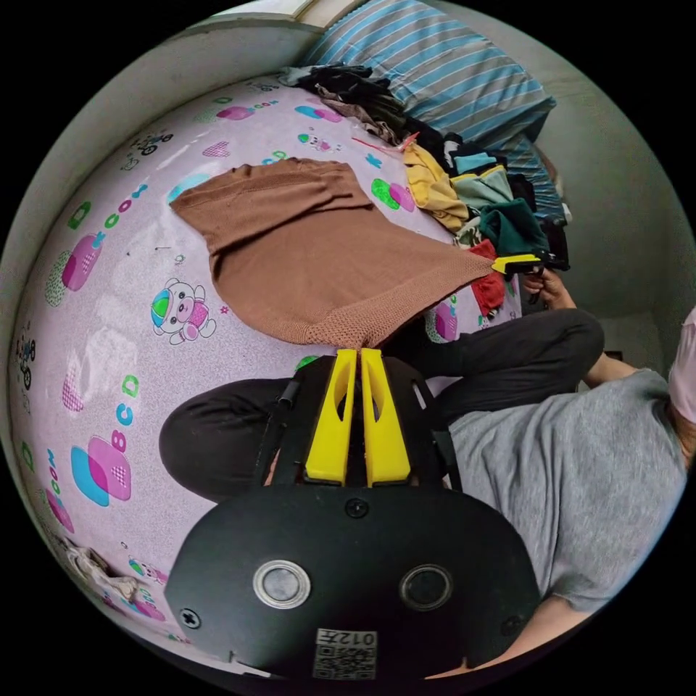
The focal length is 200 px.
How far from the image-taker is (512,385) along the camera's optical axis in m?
0.29

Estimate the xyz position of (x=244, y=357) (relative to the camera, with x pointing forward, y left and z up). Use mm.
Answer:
(341, 190, -6)

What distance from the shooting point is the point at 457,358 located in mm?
376

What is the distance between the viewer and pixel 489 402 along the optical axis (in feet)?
1.01

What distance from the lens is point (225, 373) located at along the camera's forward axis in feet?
1.06

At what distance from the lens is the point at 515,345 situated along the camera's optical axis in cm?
29.5

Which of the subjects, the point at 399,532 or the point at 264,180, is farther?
the point at 264,180

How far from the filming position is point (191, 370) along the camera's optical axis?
293mm

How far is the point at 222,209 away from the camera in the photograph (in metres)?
0.31

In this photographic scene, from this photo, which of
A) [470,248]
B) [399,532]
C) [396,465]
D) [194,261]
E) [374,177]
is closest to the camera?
[399,532]

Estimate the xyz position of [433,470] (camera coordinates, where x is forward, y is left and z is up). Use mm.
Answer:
(61, -29, -41)

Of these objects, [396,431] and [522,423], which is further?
[522,423]

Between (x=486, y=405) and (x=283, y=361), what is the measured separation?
1.254 ft

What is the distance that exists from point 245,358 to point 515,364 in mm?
489

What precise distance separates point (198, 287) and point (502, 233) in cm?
106.0

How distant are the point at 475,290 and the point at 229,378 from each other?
2.991 ft

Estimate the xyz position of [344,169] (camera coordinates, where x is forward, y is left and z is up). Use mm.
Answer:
(441, 17, 523)

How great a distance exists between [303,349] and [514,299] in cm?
141.2

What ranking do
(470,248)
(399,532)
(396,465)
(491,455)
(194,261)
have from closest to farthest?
1. (399,532)
2. (396,465)
3. (491,455)
4. (194,261)
5. (470,248)

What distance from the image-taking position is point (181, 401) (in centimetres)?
27.9

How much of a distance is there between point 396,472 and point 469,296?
33.98 inches

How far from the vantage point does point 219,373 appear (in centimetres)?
31.7

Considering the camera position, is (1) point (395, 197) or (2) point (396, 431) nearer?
(2) point (396, 431)
